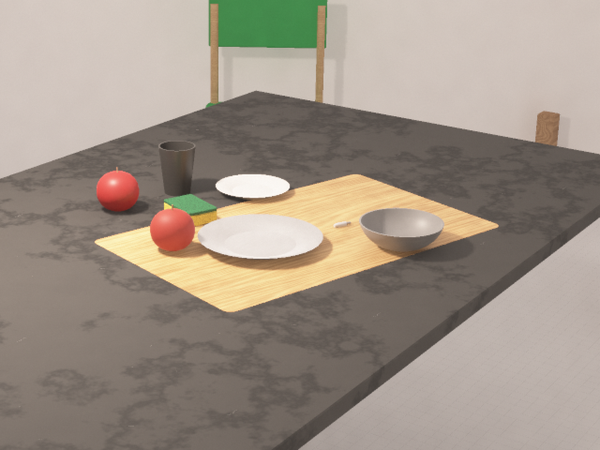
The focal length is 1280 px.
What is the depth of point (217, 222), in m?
2.33
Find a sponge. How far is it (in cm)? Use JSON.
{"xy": [193, 208], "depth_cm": 236.8}
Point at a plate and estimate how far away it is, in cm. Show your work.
Pixel: (260, 236)
Opposite edges: (198, 236), (322, 236)
Apparent span = 322 - 198 = 124 px
Physical span ≈ 22.1 cm
Distance = focal length * physical span / apparent span = 1280 * 22.1 / 124 = 228.1 cm
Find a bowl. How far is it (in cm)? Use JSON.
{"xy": [401, 226], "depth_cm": 234.0}
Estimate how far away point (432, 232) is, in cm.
230.0
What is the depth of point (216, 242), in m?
2.26
